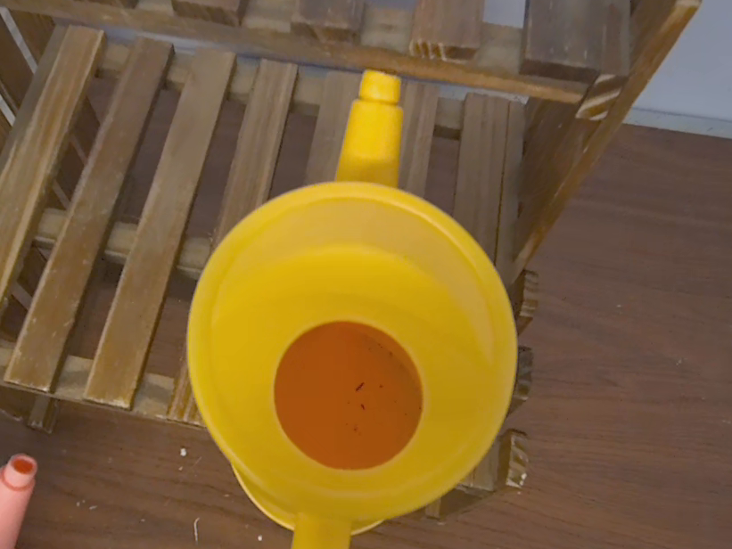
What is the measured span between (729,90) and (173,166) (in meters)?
0.493

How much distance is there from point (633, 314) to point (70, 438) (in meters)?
0.431

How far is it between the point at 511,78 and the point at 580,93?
2.3 cm

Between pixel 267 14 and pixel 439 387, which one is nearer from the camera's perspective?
pixel 439 387

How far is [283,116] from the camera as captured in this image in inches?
14.19

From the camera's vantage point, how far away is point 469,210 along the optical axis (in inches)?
12.66

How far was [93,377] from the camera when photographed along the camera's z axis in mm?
274

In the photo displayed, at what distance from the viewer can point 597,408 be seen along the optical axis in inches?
17.95

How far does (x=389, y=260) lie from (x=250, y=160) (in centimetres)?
18.5

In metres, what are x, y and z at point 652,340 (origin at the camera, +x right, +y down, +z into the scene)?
(0.209, 0.049, 0.484)

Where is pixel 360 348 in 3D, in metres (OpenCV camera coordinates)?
(-0.002, 0.021, 0.177)

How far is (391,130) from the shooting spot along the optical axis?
0.756ft

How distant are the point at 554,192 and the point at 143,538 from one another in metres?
0.326

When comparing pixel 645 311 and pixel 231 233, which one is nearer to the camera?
pixel 231 233

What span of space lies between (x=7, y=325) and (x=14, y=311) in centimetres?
1.5

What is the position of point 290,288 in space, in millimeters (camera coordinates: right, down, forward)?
(-23, 4, 179)

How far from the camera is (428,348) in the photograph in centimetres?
17.5

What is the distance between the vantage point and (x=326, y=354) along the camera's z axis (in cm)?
17.5

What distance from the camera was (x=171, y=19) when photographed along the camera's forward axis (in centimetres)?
23.1

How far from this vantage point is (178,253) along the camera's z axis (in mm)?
303

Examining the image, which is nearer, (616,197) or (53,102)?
(53,102)

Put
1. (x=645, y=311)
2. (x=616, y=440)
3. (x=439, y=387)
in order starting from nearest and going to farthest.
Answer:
(x=439, y=387) < (x=616, y=440) < (x=645, y=311)

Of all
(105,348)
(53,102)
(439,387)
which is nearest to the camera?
(439,387)
